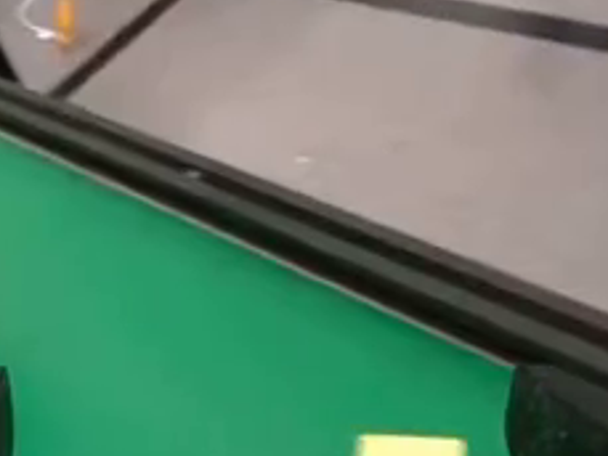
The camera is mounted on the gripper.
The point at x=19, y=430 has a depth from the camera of 0.303 metres.
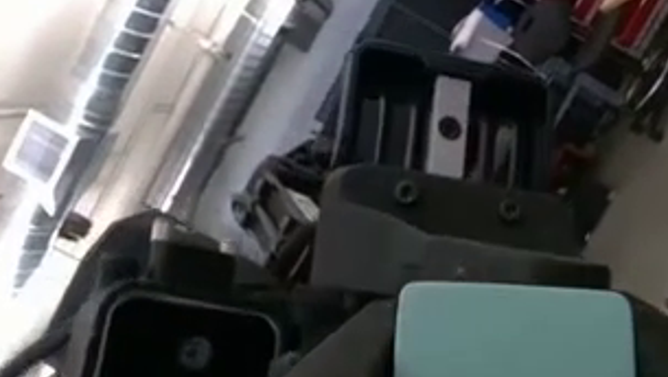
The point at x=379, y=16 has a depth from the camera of 4.183 metres.
